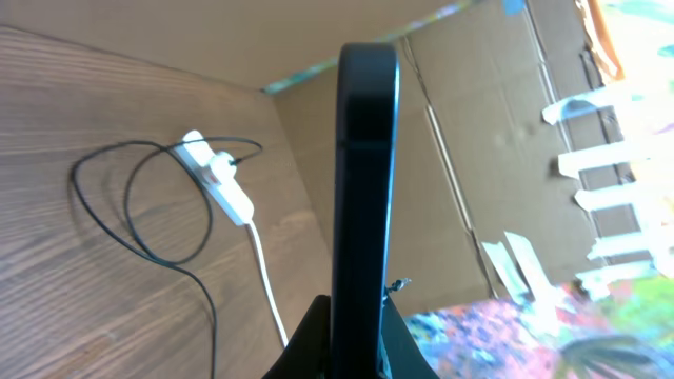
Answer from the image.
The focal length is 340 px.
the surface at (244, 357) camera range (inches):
23.7
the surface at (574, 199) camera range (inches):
36.3
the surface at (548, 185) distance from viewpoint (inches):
36.7
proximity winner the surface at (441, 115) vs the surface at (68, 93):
surface at (68, 93)
